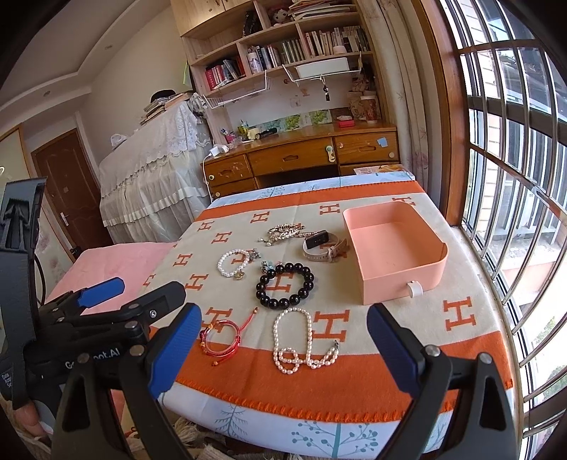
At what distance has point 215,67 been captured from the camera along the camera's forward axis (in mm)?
1147

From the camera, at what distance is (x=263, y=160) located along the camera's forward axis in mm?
1169

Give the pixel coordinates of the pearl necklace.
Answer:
(301,343)

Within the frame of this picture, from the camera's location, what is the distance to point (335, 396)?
179 mm

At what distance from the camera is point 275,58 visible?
3.511ft

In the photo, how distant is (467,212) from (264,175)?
1.122 meters

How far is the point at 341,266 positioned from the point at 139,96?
2.271 m

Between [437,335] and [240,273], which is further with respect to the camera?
[240,273]

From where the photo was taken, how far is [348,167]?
106.7 centimetres

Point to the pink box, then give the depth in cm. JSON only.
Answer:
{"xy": [393, 248], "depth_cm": 32.6}

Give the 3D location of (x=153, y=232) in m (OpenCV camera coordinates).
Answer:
(-1.097, -0.096, 1.581)

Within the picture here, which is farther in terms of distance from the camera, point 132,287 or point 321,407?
point 132,287

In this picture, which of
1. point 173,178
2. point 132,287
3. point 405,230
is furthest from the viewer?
point 173,178

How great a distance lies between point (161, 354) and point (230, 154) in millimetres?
1284

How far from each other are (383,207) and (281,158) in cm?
89.6

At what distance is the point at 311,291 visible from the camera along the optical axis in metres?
0.307

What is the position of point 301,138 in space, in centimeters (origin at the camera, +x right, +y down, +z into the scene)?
(9.0, -55.1, 103.7)

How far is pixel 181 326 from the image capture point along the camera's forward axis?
0.088 m

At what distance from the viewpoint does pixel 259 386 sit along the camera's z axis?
0.208 metres
